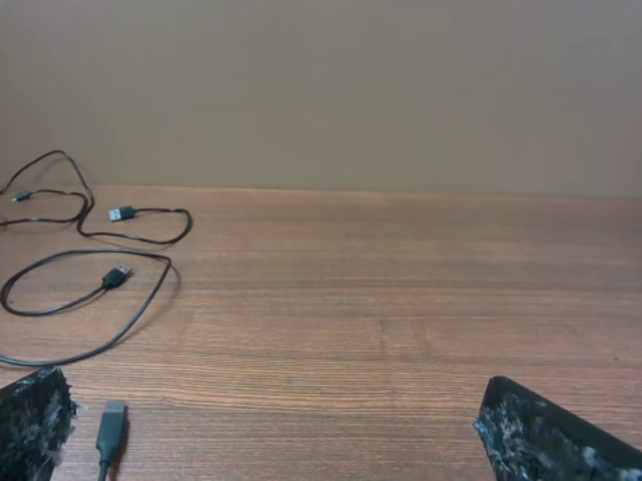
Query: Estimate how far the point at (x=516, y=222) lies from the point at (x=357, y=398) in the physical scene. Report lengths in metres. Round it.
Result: 0.37 metres
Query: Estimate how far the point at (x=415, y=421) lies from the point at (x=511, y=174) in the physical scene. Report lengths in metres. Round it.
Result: 0.45 metres
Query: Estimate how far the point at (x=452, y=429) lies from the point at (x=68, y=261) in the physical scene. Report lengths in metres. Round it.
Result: 0.39 metres
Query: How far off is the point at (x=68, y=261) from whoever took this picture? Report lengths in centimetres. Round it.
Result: Around 43 centimetres.
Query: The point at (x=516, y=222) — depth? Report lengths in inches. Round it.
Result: Its depth is about 23 inches.
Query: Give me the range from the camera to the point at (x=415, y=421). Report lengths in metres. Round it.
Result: I'd say 0.30 metres.
